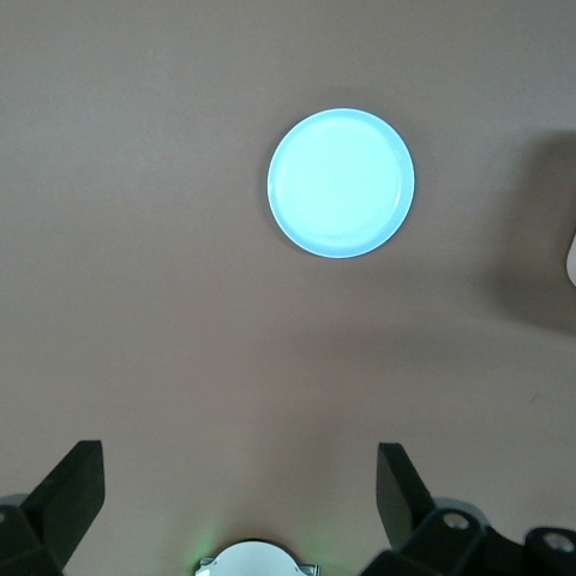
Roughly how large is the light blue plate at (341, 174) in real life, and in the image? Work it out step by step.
Actual size ≈ 18.5 cm
Opposite edges: (340, 109), (340, 257)
Size in pixels = 257 - 109 = 148 px
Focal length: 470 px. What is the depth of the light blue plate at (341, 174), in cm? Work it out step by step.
Depth = focal length * actual size / size in pixels = 470 * 18.5 / 148 = 58.8 cm
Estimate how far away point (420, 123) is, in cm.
58.9
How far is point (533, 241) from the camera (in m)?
0.615
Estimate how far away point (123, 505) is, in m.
0.716
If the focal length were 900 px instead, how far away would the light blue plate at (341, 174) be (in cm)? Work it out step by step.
Depth = focal length * actual size / size in pixels = 900 * 18.5 / 148 = 112.5 cm
